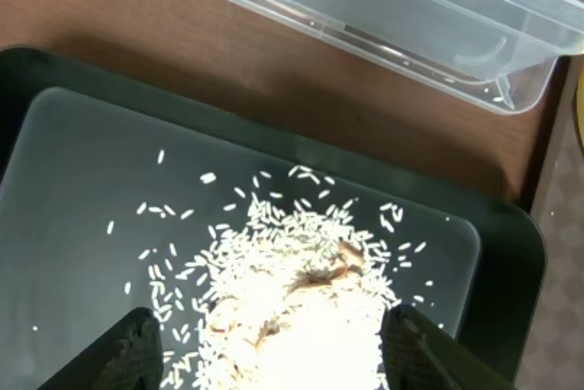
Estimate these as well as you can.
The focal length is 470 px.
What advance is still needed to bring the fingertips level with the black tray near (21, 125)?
15.2 centimetres.
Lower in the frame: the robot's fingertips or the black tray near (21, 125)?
The robot's fingertips.
